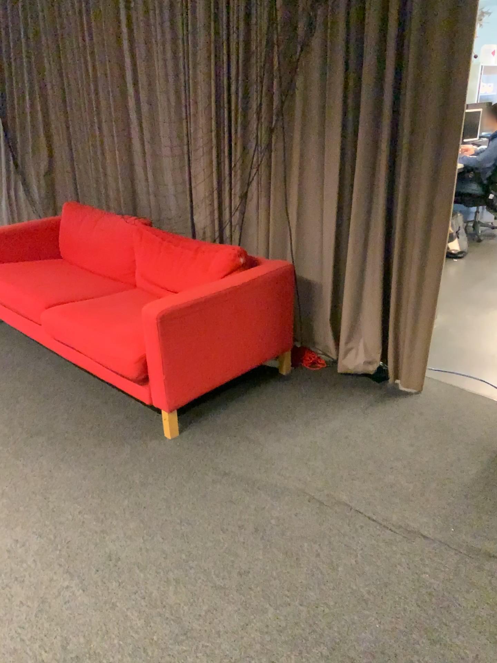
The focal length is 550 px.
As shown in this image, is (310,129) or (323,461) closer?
(323,461)

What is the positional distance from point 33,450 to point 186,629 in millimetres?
1173

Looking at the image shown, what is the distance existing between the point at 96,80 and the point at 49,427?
2.54 metres

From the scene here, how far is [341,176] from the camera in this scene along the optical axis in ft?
9.03

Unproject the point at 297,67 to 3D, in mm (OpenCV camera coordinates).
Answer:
(248, -1264, 2725)

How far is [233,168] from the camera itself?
3143mm

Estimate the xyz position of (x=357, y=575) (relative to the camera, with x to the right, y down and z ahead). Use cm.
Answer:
(36, 81, 180)

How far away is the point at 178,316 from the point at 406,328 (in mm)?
1147

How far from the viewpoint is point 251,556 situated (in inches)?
73.8

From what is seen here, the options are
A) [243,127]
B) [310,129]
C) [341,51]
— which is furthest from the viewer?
[243,127]

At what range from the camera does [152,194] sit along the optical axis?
385cm

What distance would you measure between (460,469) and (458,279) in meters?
2.59

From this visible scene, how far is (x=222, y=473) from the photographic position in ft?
7.51

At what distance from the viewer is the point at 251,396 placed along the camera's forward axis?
285 centimetres

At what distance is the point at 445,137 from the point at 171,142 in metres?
1.80

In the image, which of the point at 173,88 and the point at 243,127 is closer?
the point at 243,127

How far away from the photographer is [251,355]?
278 centimetres

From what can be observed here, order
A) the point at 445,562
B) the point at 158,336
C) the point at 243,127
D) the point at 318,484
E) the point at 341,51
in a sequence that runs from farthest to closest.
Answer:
1. the point at 243,127
2. the point at 341,51
3. the point at 158,336
4. the point at 318,484
5. the point at 445,562

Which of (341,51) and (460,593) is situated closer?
(460,593)

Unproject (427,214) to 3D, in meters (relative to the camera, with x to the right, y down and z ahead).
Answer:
(0.83, -0.50, 2.56)

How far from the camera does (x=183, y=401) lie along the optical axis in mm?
2547

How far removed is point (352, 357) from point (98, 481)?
1462mm

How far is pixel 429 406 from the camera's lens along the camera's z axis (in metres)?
2.73
